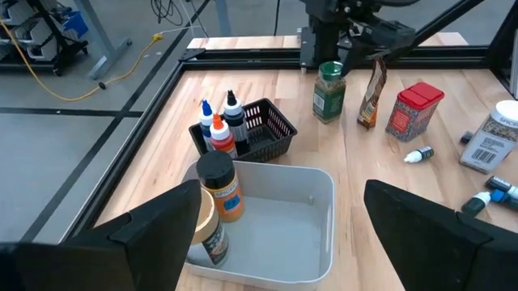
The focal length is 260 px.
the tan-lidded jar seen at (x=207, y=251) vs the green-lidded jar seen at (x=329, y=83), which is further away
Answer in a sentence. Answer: As for the tan-lidded jar seen at (x=207, y=251) and the green-lidded jar seen at (x=329, y=83), the farther away is the green-lidded jar.
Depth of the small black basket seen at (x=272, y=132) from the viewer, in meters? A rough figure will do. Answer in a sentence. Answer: Along the camera's viewing axis, the small black basket seen at (x=272, y=132) is 0.50 m out.
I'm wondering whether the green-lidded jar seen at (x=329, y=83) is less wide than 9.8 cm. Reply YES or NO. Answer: YES
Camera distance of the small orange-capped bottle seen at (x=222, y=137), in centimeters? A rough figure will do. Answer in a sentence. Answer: The range from the camera to the small orange-capped bottle seen at (x=222, y=137) is 38 cm.
